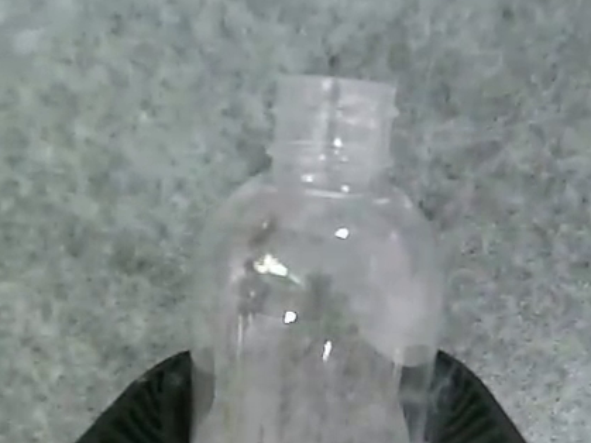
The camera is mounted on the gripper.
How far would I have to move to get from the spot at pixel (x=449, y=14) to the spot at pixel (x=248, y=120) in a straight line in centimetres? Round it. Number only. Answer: 4
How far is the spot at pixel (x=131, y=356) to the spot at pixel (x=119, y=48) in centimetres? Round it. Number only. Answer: 6
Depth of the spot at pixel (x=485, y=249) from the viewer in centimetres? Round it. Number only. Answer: 13
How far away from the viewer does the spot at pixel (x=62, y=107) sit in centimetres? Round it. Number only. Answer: 11
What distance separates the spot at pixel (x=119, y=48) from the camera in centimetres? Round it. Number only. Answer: 11
